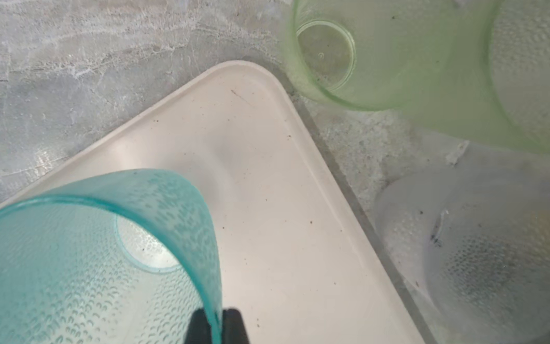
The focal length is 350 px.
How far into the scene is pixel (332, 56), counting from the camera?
~0.237 metres.

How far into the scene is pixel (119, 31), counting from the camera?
~0.212 metres.

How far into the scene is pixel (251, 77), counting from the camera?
~0.226 metres.

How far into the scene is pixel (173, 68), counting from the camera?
~0.221 metres.

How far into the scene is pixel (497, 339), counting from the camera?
~0.188 metres.

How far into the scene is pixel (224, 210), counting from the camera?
~0.235 metres.

